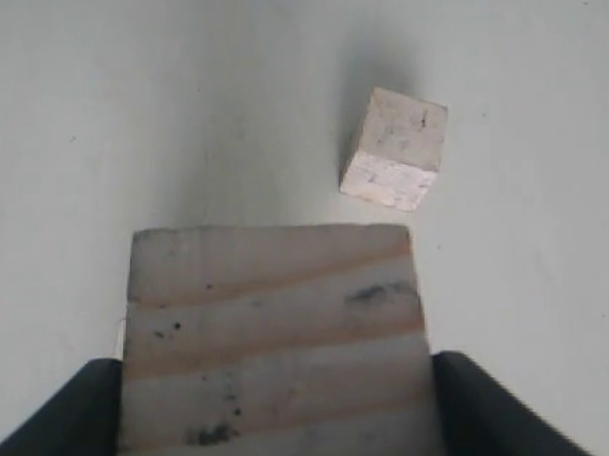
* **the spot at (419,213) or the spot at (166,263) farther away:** The spot at (419,213).
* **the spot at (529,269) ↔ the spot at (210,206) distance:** 0.162 metres.
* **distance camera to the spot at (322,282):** 0.115 metres.
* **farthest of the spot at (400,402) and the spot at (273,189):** The spot at (273,189).
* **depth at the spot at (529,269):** 0.359 metres.
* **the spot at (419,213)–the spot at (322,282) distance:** 0.256 metres.
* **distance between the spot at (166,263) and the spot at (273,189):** 0.243 metres.
